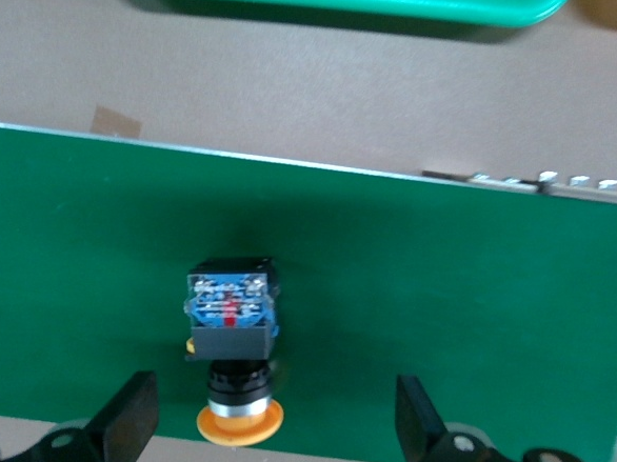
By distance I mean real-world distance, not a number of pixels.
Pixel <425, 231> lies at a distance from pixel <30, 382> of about 21 cm.
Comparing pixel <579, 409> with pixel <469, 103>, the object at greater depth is pixel <469, 103>.
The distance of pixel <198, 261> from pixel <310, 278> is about 5 cm.
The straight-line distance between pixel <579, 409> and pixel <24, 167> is 29 cm.
